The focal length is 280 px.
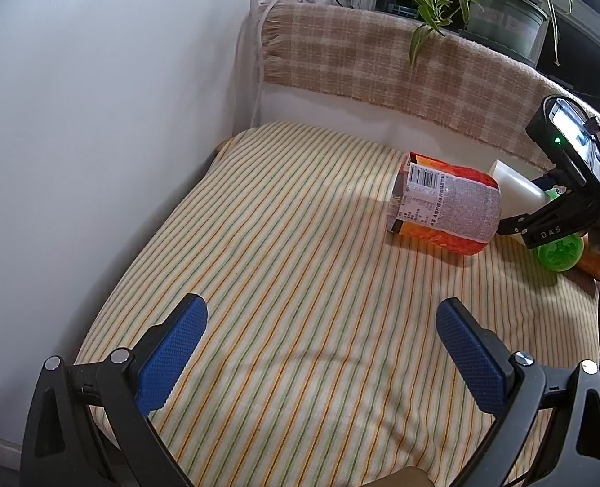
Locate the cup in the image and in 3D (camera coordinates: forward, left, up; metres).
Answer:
(516, 185), at (0.226, -0.232, 0.058)

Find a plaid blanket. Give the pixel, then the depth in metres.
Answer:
(386,56), 0.287 metres

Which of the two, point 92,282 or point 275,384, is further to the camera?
point 92,282

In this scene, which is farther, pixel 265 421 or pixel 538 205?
pixel 538 205

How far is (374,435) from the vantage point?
0.466 ft

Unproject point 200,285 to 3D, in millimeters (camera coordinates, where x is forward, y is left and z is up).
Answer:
(212, 80, -35)

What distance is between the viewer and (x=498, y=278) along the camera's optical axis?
0.754 ft

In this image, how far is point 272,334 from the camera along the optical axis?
0.190 metres

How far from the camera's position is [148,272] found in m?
0.217

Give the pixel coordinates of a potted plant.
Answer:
[498, 3]

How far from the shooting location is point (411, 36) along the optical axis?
25.3 cm

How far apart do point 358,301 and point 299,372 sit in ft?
0.243

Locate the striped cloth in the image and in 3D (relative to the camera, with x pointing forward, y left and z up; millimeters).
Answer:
(273,295), at (212, 21, -40)

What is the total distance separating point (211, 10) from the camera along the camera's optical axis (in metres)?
0.237

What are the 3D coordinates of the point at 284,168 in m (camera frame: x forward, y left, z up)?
(0.323, 0.019, 0.090)

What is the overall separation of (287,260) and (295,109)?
0.910 ft

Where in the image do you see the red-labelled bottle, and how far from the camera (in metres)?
[444, 205], 0.205 metres

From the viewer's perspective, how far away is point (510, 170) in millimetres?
236

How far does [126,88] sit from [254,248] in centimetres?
20.3

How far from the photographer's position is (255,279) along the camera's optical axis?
22.0 cm

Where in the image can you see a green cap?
[559,252]

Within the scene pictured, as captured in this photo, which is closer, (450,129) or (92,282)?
(92,282)

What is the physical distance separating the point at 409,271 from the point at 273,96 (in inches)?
13.20
